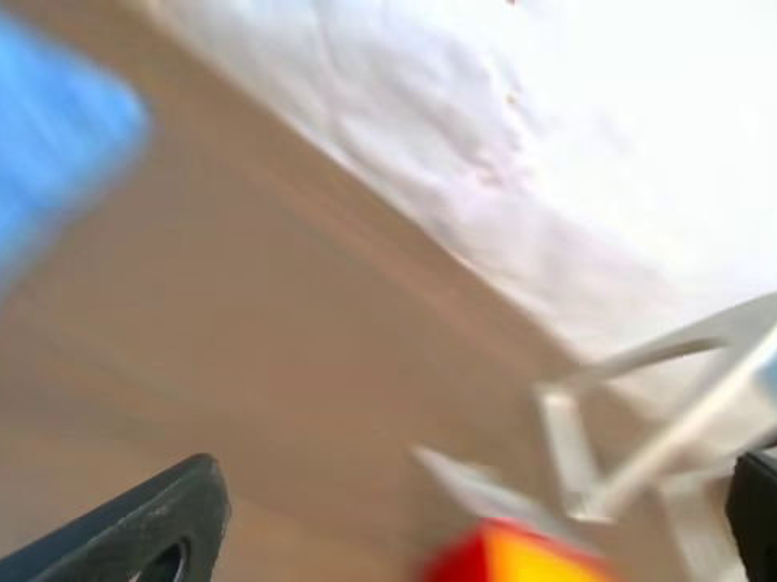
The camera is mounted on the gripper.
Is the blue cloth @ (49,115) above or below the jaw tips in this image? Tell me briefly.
In the image, the blue cloth @ (49,115) is above the jaw tips.
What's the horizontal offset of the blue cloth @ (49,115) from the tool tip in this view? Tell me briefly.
Roughly 26.1 cm to the left.
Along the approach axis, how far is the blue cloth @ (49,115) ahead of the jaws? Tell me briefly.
23.5 cm from the fingertips.
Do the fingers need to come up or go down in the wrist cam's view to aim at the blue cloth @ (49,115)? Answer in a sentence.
Nudge it up.
